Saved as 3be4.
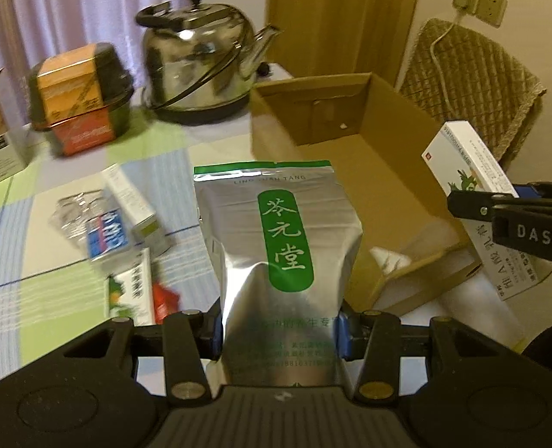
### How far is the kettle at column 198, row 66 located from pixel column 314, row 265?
~47.9 cm

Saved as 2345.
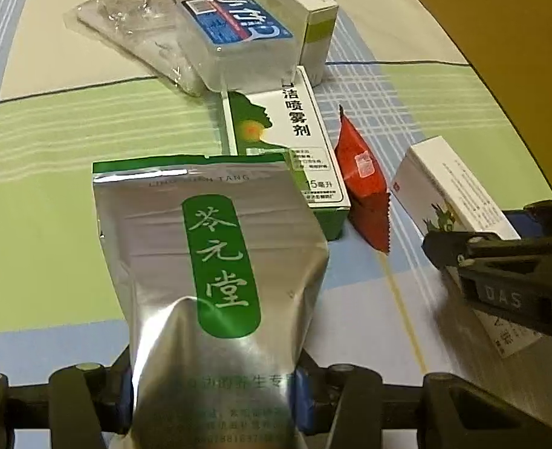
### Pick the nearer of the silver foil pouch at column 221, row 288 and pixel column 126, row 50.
the silver foil pouch at column 221, row 288

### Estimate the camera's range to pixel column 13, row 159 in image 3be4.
~44.6 cm

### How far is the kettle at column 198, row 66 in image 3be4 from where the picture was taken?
~48.5 cm

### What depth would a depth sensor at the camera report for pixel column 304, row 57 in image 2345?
~27.9 cm

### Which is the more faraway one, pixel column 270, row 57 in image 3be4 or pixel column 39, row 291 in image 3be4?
pixel column 270, row 57 in image 3be4

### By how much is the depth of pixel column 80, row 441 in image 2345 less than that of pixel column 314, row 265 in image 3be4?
6.1 cm

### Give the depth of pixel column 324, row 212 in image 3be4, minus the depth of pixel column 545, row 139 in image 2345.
-14.9 cm

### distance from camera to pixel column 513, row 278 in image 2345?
~14.1 cm

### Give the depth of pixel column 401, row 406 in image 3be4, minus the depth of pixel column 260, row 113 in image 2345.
-19.0 cm

